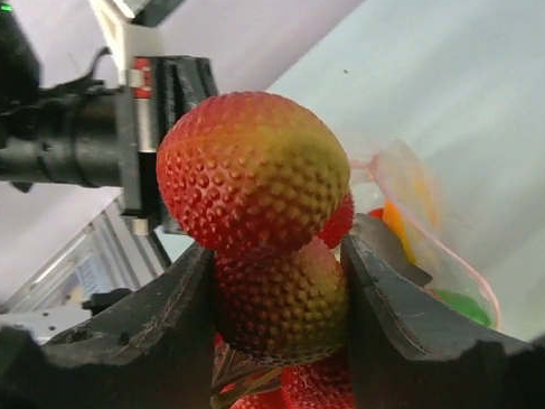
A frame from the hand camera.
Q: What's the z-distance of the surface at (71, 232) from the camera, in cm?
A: about 80.5 cm
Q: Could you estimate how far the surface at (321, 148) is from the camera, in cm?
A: about 10.1 cm
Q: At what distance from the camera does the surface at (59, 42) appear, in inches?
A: about 24.2 in
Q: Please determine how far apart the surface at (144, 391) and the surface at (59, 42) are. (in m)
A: about 0.651 m
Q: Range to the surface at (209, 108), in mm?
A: about 106 mm
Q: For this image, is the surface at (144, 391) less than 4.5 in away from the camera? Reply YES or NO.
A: YES
